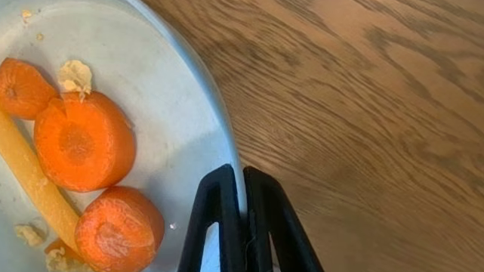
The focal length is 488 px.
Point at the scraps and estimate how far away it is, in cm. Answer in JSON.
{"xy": [78, 143], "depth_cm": 15.1}
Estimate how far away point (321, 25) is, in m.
0.522
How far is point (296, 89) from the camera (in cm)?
55.7
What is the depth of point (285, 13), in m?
0.522
